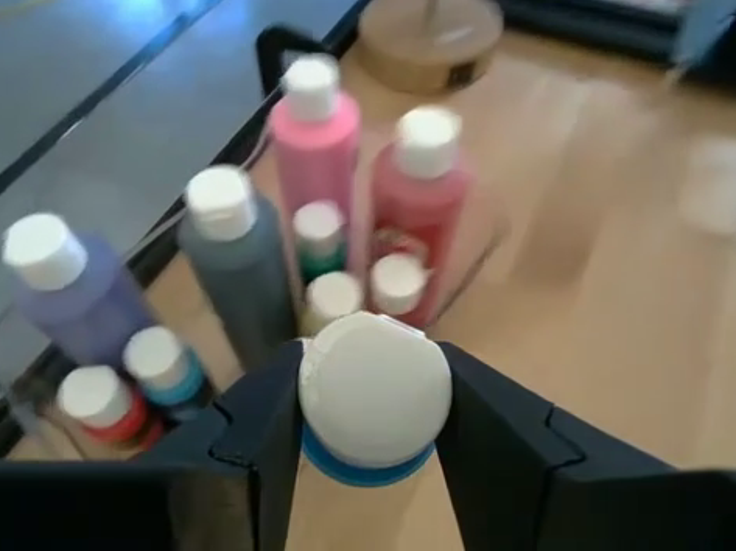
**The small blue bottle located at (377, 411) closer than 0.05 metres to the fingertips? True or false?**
true

